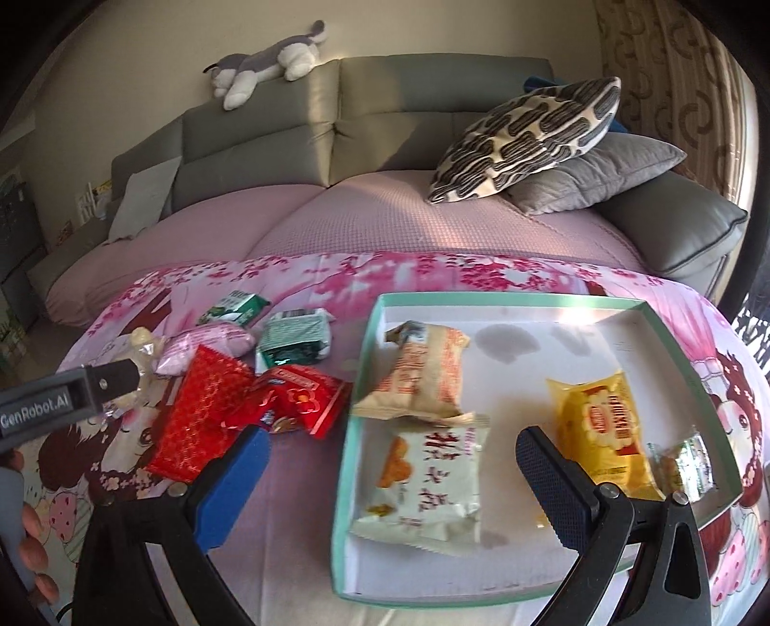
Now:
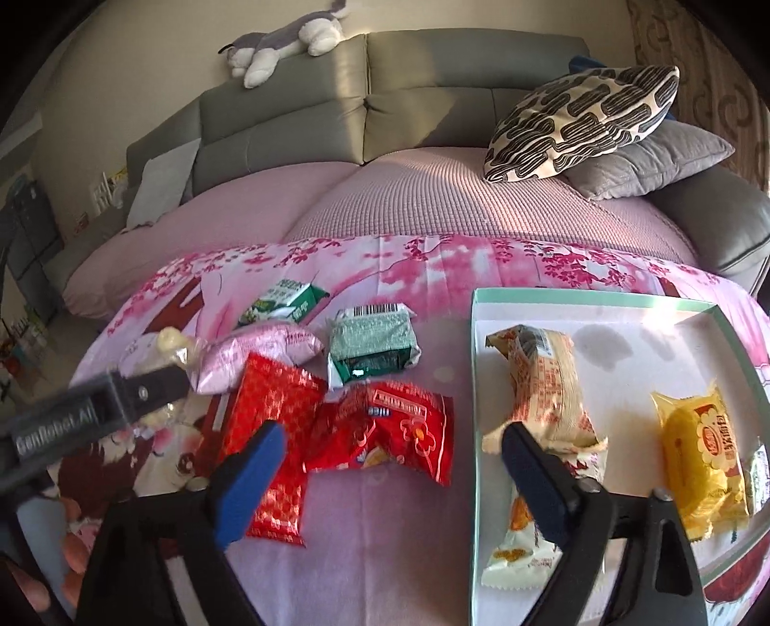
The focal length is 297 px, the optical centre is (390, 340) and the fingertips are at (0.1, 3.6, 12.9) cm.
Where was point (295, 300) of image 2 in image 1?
[241, 307]
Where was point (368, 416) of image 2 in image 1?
[269, 385]
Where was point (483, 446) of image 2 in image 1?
[354, 412]
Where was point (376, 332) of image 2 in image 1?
[295, 329]
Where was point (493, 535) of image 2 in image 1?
[369, 493]
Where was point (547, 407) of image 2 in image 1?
[407, 380]
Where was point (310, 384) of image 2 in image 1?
[244, 371]
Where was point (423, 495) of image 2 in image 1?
[323, 458]
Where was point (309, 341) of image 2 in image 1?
[245, 337]
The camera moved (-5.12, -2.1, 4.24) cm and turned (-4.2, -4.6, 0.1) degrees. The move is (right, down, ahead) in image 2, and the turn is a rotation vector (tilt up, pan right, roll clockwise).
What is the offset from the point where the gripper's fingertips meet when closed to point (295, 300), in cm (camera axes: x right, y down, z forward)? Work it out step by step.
In image 1: (241, 307)
Lens distortion: too large to triangulate
Depth by eye ≈ 25.5 cm
Right of the camera ≈ -8.5 cm
Down from the camera ≈ -3.5 cm
Offset = (right, down, depth) - fingertips = (-8.5, -3.5, 25.5) - (0.1, 3.6, 12.9) = (-8.6, -7.1, 12.6) cm
Between the fingers? no
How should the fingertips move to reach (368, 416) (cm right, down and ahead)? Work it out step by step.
In image 1: (269, 385)
Lens distortion: too large to triangulate
Depth by eye ≈ 13.8 cm
Right of the camera = (x - centre x) * depth / focal length = (368 - 390) * 13.8 / 297 = -1.0 cm
Down from the camera = (y - centre y) * depth / focal length = (416 - 340) * 13.8 / 297 = 3.5 cm
Offset = (right, down, depth) - fingertips = (-1.0, 3.5, 13.8) - (0.1, 3.6, 12.9) = (-1.1, -0.1, 0.9) cm
Between the fingers? maybe
